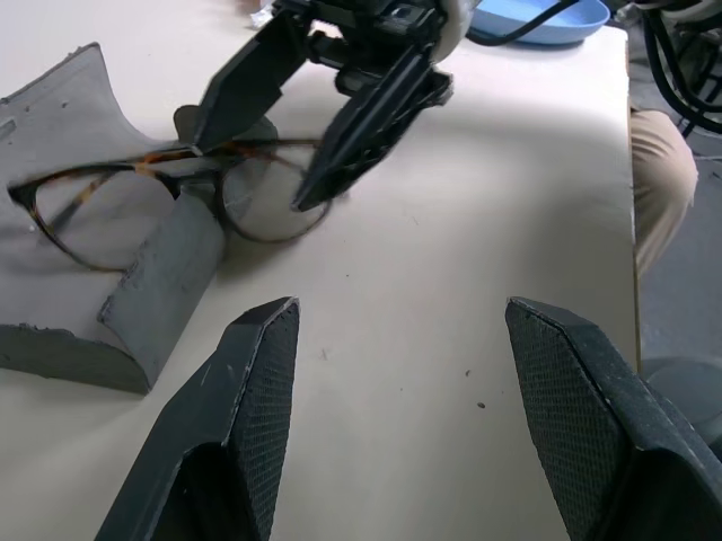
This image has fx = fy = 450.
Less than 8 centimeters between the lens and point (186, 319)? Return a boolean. False
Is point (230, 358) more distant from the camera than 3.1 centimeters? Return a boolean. True
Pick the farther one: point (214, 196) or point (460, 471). Point (214, 196), it's more distant.
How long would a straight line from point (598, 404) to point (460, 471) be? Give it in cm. Roughly 8.9 centimeters.
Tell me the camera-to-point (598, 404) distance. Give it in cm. The depth is 6.4 centimeters.
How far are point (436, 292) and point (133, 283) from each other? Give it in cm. My estimate is 12.0 centimeters.
